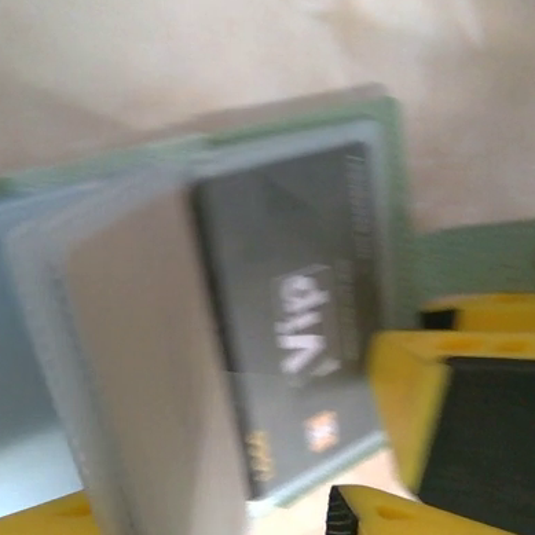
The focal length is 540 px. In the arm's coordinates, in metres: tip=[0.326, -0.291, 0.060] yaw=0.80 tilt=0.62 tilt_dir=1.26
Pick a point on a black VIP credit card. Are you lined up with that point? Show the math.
Black VIP credit card: at (285, 202)
Spot straight below the gripper: (209, 483)
Error right in the picture ≈ 0.037 m
Error up in the picture ≈ 0.053 m
Picture right, in the arm's axes = (cos(yaw), sin(yaw)) = (cos(0.80), sin(0.80)) = (0.697, 0.717)
Picture up, in the arm's axes = (-sin(yaw), cos(yaw)) = (-0.717, 0.697)
Move = error right × picture right + error up × picture up = 0.037 × (0.697, 0.717) + 0.053 × (-0.717, 0.697) = (-0.012, 0.063) m
New position = tip + move = (0.326, -0.291) + (-0.012, 0.063) = (0.314, -0.228) m
Length of the move = √((-0.012)² + 0.063²) = 0.064 m
Lined up (within 0.02 m)? 0.064 ≥ 0.02, so no
